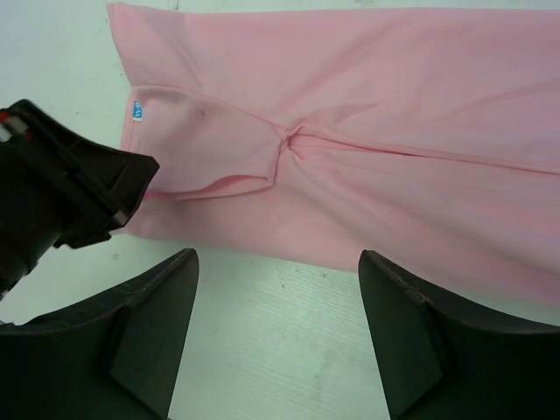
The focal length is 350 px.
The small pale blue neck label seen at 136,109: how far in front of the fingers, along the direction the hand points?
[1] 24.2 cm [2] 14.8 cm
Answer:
[1]
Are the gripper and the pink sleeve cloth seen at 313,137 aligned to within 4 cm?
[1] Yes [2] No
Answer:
[2]
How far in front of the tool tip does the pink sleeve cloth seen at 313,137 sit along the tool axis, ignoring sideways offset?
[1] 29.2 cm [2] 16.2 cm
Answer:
[2]
